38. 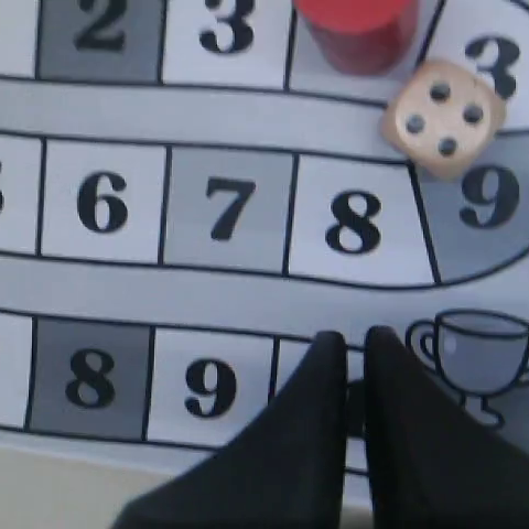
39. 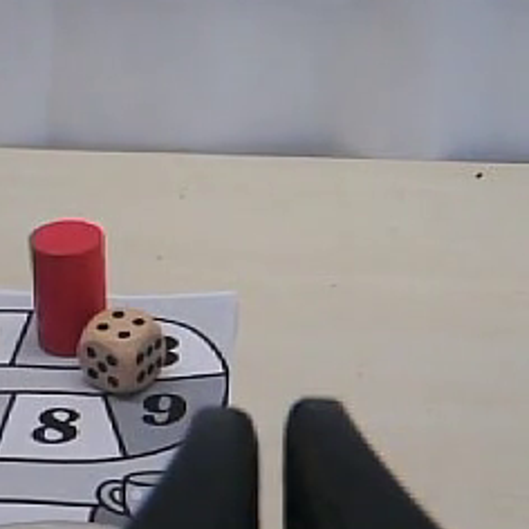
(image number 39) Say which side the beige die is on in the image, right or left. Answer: left
